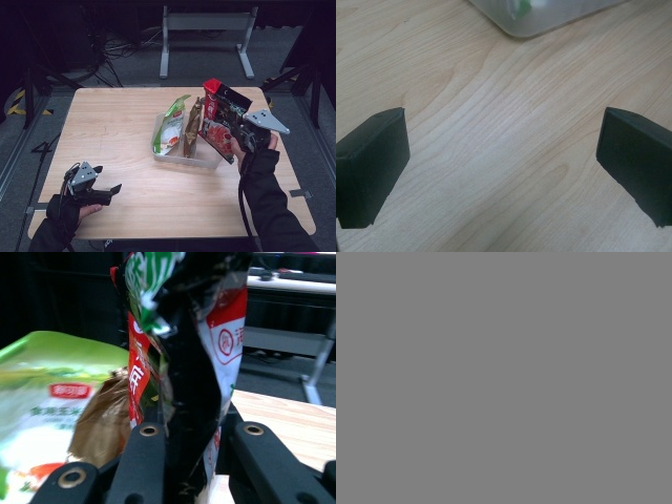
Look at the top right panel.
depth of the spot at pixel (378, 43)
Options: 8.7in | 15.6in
8.7in
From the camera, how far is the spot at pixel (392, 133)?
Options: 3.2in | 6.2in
3.2in
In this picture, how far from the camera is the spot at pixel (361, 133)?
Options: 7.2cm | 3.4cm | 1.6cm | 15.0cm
7.2cm
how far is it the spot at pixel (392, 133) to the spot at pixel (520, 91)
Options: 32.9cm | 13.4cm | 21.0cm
13.4cm
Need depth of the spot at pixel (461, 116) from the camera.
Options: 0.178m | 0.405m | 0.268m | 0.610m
0.178m
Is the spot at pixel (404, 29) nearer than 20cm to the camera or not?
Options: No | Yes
No
